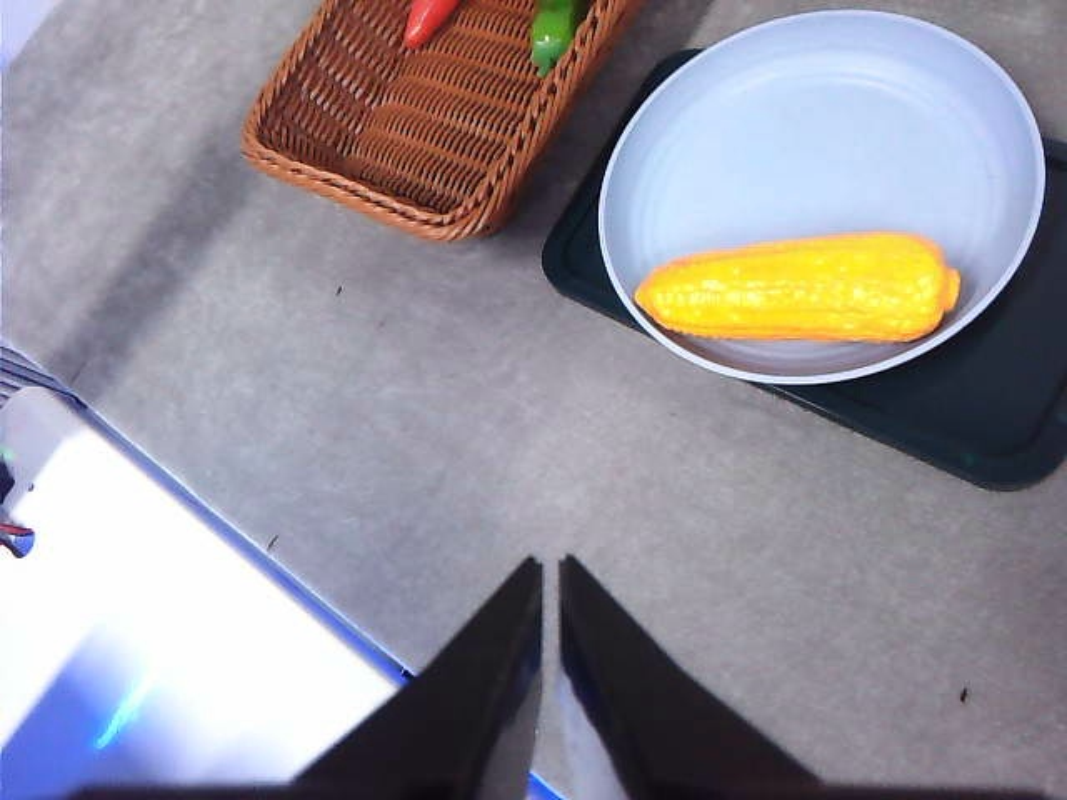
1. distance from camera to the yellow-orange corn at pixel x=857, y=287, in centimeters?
31.3
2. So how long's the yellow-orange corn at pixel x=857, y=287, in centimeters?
13.5
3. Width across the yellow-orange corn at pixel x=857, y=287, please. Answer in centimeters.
4.3
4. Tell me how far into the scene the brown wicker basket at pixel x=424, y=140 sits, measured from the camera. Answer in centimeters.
46.7
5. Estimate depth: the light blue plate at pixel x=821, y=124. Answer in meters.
0.391
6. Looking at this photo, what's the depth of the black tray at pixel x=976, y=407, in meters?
0.323
